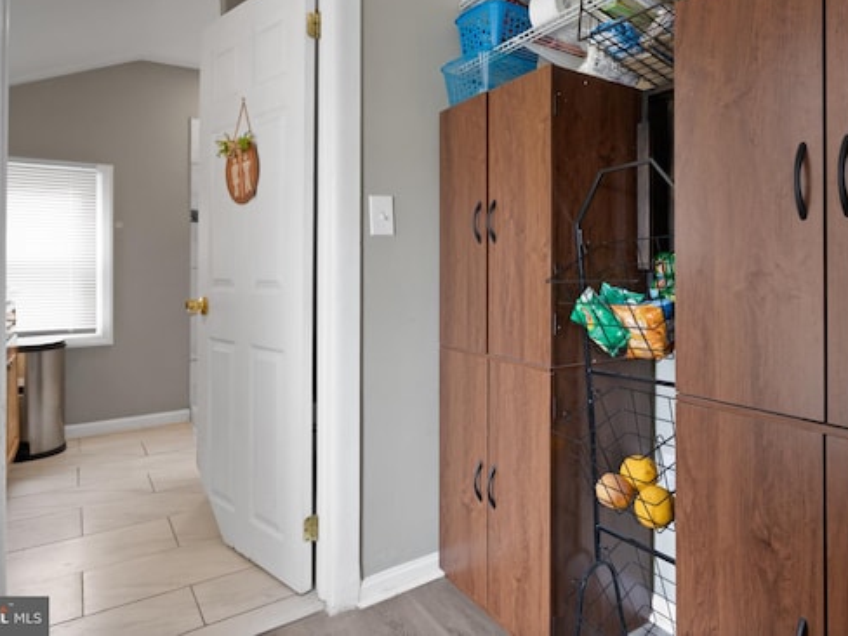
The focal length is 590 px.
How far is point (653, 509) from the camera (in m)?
1.409
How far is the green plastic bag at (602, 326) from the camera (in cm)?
142.7
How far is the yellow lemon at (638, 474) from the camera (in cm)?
147.4
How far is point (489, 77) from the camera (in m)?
1.949
